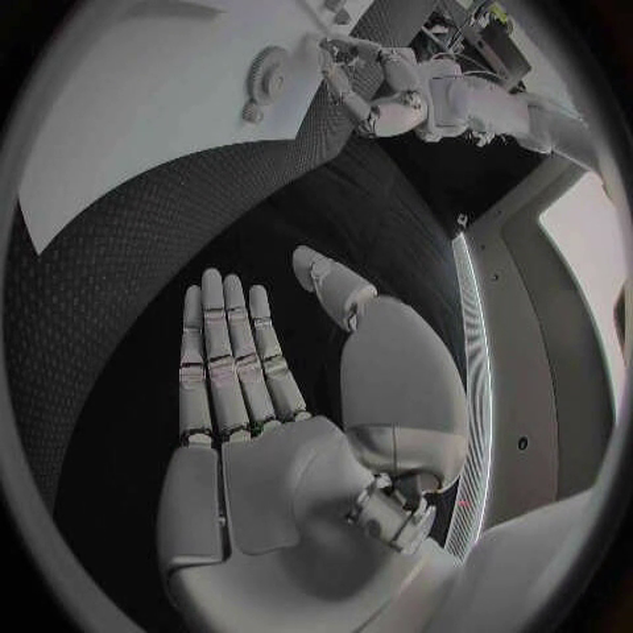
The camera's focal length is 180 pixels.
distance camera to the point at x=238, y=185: 250 millimeters.
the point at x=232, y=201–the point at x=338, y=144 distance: 499 millimeters.
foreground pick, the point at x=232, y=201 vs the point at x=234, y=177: The point at x=234, y=177.
